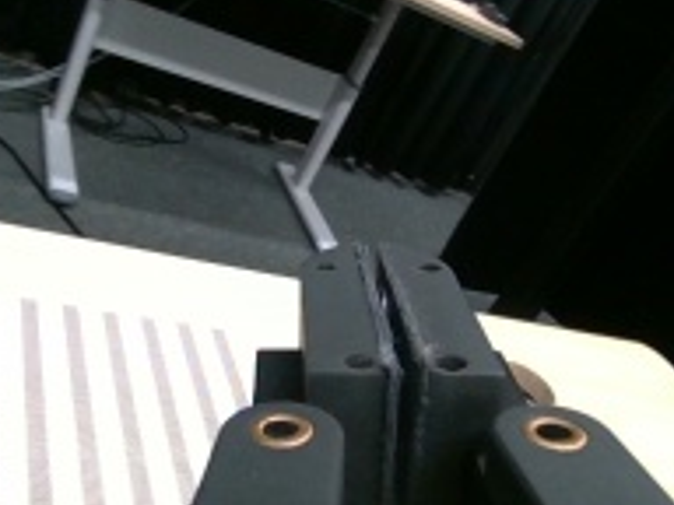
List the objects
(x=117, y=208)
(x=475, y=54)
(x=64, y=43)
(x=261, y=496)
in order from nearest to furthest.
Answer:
1. (x=261, y=496)
2. (x=117, y=208)
3. (x=64, y=43)
4. (x=475, y=54)

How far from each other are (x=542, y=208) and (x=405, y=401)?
1804mm

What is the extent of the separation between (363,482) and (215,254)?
1821mm

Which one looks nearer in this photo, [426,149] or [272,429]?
[272,429]

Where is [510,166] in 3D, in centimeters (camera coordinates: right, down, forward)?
(38.9, -19.3, 173.7)

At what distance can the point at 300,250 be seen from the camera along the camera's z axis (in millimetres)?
2109

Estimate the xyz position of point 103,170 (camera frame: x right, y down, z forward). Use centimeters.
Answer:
(-61.1, -21.5, 196.5)

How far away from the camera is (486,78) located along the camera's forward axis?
8.956ft

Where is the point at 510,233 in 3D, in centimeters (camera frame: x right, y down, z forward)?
(41.4, -4.6, 184.8)

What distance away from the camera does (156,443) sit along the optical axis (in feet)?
1.207

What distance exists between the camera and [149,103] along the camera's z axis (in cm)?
242.5

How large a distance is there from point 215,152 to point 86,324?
2018 millimetres

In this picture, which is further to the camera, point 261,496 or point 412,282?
point 412,282

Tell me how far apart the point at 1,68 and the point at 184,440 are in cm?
208.1

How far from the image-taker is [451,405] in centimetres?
7.9

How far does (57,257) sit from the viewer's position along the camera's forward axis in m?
0.452

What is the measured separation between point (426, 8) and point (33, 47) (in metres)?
1.189

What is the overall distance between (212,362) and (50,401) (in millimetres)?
105

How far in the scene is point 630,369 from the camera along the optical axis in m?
0.719

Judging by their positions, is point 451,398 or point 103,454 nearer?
point 451,398

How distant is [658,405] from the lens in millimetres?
684

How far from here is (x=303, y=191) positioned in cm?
234.1

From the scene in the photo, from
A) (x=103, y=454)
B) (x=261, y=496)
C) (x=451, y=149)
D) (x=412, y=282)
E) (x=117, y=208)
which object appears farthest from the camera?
(x=451, y=149)
